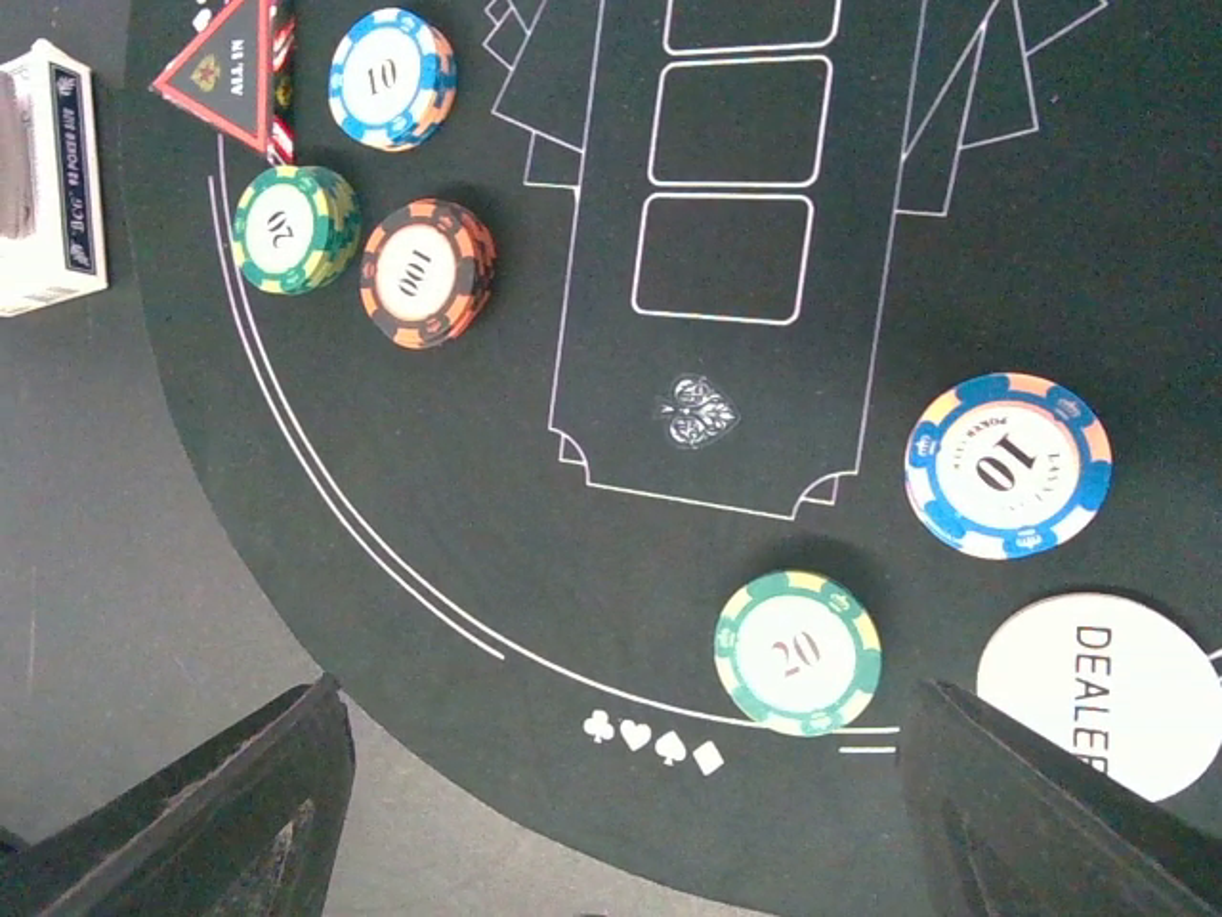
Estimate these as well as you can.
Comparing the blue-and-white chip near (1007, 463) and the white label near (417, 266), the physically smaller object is the white label.
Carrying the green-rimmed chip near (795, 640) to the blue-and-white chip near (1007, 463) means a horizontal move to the right in the frame.
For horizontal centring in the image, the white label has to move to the right.
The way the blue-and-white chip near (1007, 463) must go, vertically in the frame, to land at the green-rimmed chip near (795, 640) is down.
